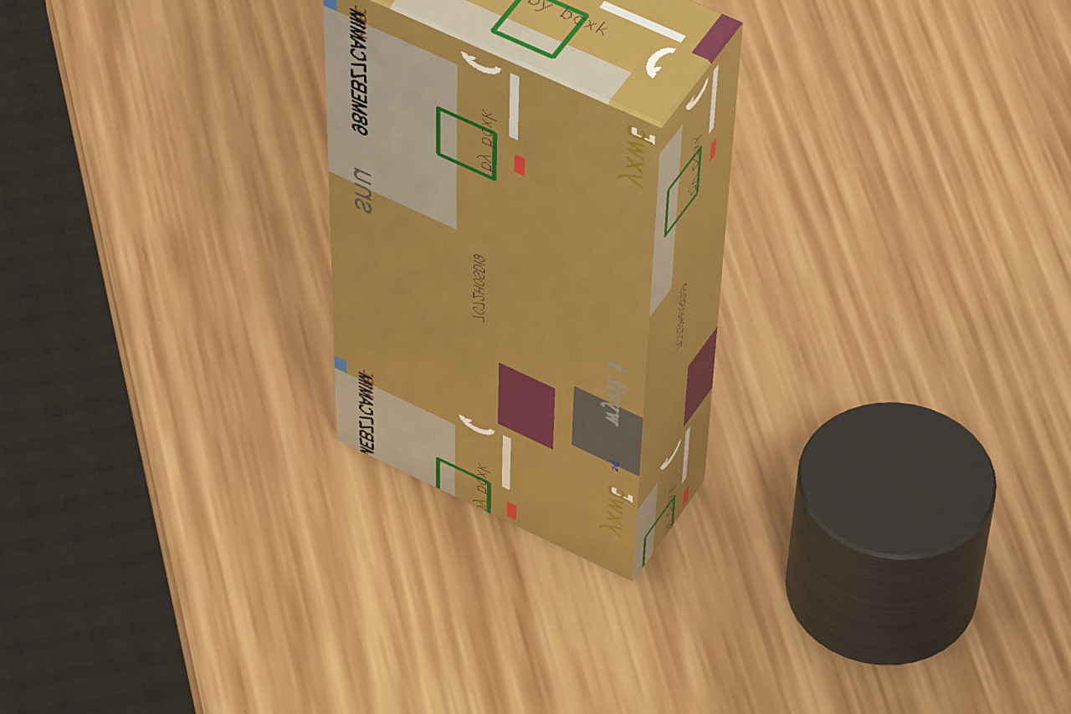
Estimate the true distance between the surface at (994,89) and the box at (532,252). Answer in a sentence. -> They're about 22.6 cm apart.
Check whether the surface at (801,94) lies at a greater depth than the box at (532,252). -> Yes
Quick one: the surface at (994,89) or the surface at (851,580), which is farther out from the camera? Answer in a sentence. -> The surface at (994,89) is farther.
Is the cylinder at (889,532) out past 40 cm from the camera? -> Yes
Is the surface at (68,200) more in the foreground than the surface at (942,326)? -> No
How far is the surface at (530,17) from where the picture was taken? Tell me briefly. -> Around 88.6 cm.
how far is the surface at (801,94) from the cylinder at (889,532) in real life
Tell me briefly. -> About 18.9 cm apart.
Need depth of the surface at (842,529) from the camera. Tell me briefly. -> Maybe 95.2 cm.
